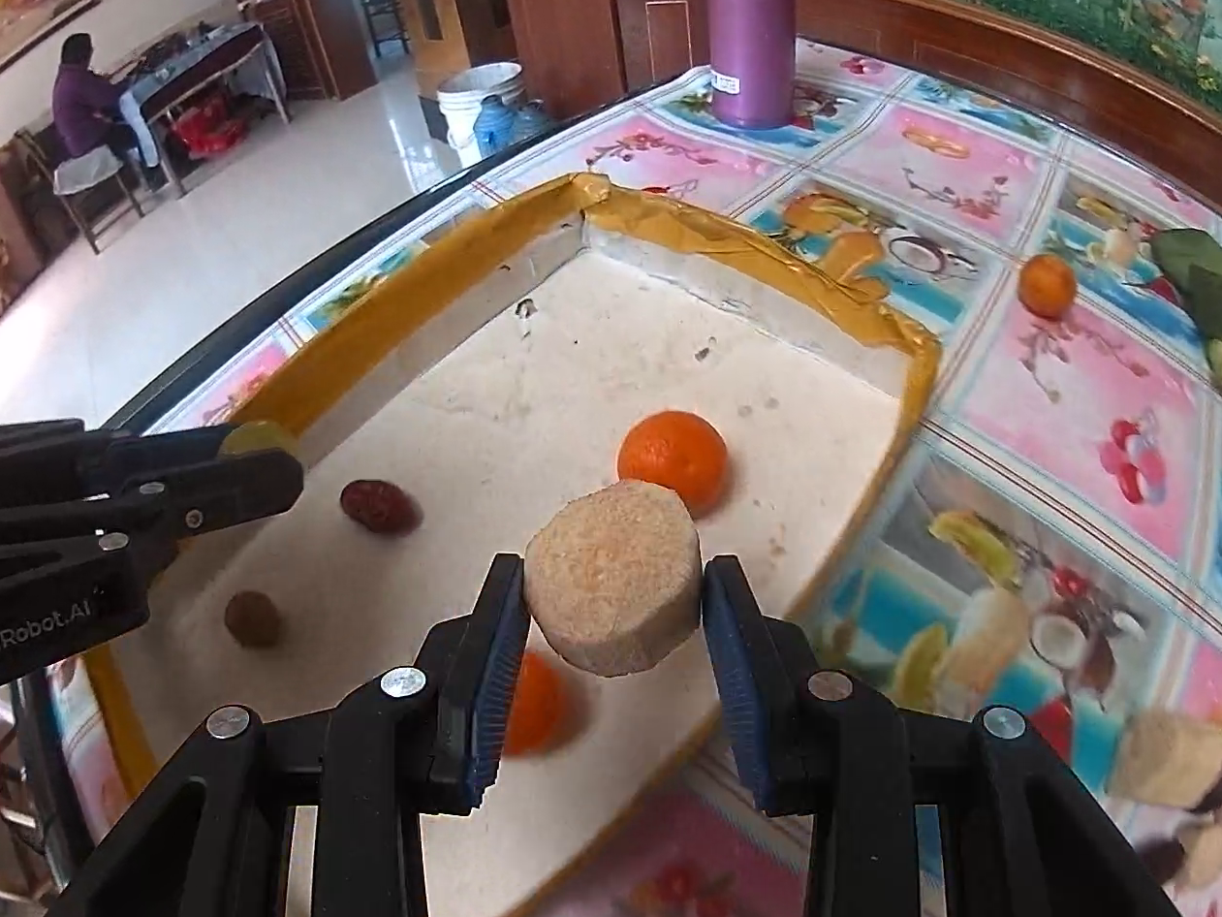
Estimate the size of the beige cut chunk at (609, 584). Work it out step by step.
True span ≈ 3.4 cm
Endpoints: (532, 616), (699, 549)
Apparent span = √((699 - 532)² + (616 - 549)²) = 180 px
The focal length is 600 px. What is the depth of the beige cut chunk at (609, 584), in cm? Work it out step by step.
Distance from the camera = focal length × true span / apparent span = 600 × 3.4 / 180 = 11.3 cm
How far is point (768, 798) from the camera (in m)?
0.062
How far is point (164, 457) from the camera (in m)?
0.136
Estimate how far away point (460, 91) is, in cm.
163.8
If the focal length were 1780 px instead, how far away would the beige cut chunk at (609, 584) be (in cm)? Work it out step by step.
Distance from the camera = focal length × true span / apparent span = 1780 × 3.4 / 180 = 33.6 cm
